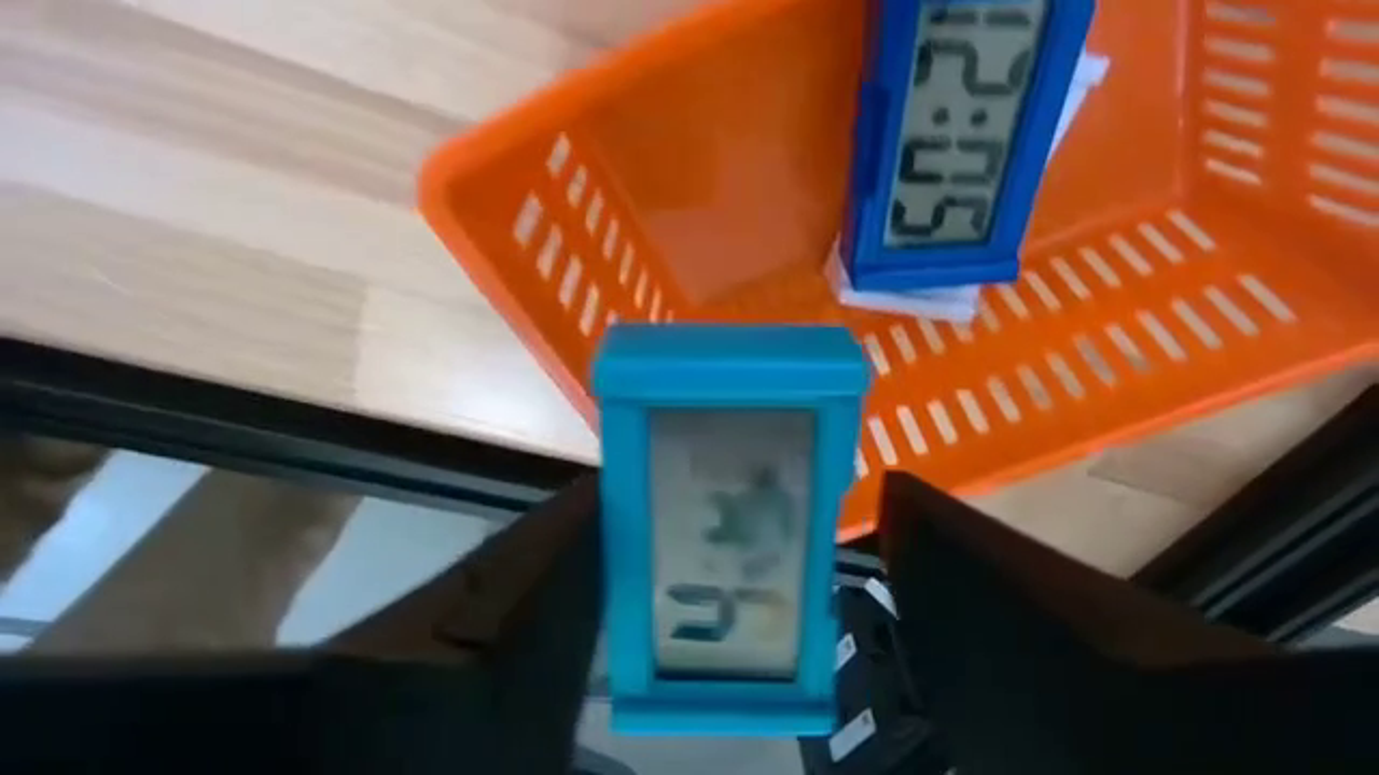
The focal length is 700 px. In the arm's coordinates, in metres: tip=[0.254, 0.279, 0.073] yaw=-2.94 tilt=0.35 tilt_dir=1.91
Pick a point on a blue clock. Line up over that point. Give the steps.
Blue clock: at (972, 130)
Spot straight below the gripper: (754, 502)
Gap right in the picture ≈ 0.048 m
Gap up in the picture ≈ 0.035 m
Picture right, in the arm's axes = (cos(yaw), sin(yaw)) = (cos(-2.94), sin(-2.94)) = (-0.980, -0.200)
Picture up, in the arm's axes = (-sin(yaw), cos(yaw)) = (0.200, -0.980)
Move = gap right · picture right + gap up · picture up = 0.048 · (-0.980, -0.200) + 0.035 · (0.200, -0.980) = (-0.040, -0.044) m
New position = tip + move = (0.254, 0.279) + (-0.040, -0.044) = (0.214, 0.235) m
Length of the move = √((-0.040)² + (-0.044)²) = 0.059 m
Lined up to begin with (within 0.02 m)? 0.059 ≥ 0.02, so no
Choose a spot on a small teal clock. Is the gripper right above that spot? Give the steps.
Small teal clock: at (729, 537)
Spot straight below the gripper: (754, 502)
Gap right in the picture ≈ -0.005 m
Gap up in the picture ≈ 0.008 m (measured in the arm's xy plane; from this camera angle, the point appears below the landing spot)
Picture right, in the arm's axes = (cos(yaw), sin(yaw)) = (cos(-2.94), sin(-2.94)) = (-0.980, -0.200)
Picture up, in the arm's axes = (-sin(yaw), cos(yaw)) = (0.200, -0.980)
Move = gap right · picture right + gap up · picture up = -0.005 · (-0.980, -0.200) + 0.008 · (0.200, -0.980) = (0.006, -0.007) m
New position = tip + move = (0.254, 0.279) + (0.006, -0.007) = (0.260, 0.272) m
Length of the move = √(0.006² + (-0.007)²) = 0.009 m
Lined up (within 0.02 m)? 0.009 < 0.02, so yes
